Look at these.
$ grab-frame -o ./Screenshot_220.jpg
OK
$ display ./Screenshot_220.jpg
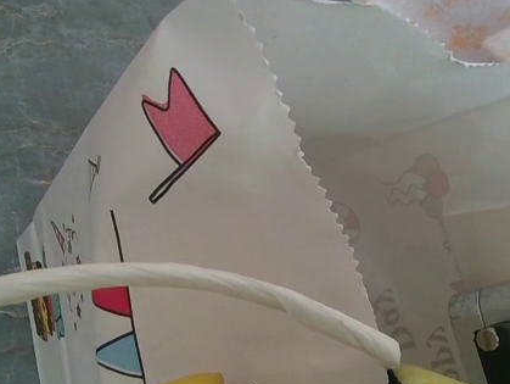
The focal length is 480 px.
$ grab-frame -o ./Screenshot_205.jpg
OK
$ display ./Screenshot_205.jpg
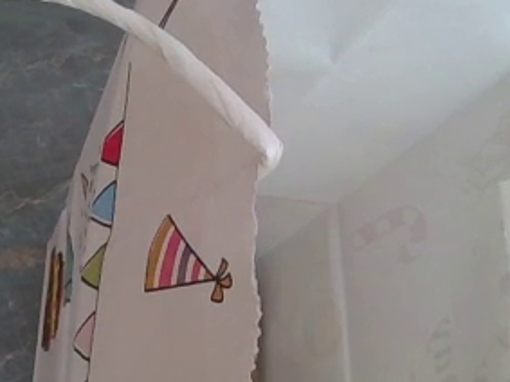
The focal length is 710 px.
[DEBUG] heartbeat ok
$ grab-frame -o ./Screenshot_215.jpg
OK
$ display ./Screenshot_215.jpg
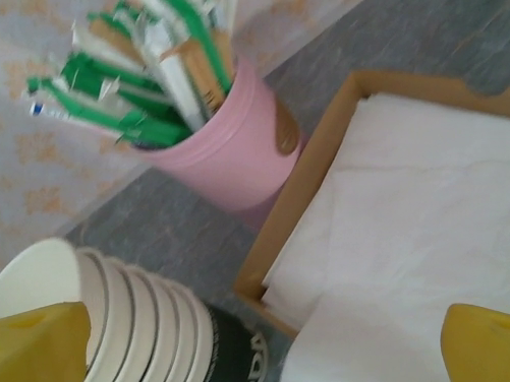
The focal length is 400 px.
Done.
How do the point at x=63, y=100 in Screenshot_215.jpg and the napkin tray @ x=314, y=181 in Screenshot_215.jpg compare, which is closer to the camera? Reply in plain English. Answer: The point at x=63, y=100 in Screenshot_215.jpg is the nearer one.
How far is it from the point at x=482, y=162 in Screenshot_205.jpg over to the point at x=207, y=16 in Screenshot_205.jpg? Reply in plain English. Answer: That's roughly 3.9 inches.
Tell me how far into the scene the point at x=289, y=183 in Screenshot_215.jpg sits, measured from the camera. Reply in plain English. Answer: Its depth is about 12.7 inches.
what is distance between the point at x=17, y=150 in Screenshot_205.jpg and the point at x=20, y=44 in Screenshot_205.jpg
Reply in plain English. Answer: I get 2.6 inches.
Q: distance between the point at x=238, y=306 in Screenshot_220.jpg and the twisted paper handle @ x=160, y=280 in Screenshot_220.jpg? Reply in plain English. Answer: That's roughly 0.7 inches.
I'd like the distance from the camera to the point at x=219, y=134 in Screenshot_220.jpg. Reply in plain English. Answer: 3.9 inches or so.
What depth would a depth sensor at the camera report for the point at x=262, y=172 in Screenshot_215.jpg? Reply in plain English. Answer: Looks like 11.8 inches.
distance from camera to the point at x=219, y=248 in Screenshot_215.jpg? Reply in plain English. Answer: Roughly 15.9 inches from the viewpoint.
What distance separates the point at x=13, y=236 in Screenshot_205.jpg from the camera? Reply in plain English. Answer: Roughly 14.0 inches from the viewpoint.
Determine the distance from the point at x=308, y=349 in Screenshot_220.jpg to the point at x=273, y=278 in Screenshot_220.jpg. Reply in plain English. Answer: Approximately 0.6 inches.
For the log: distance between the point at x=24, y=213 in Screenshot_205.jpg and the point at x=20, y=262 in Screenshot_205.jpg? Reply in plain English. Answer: Somewhere around 1.1 inches.
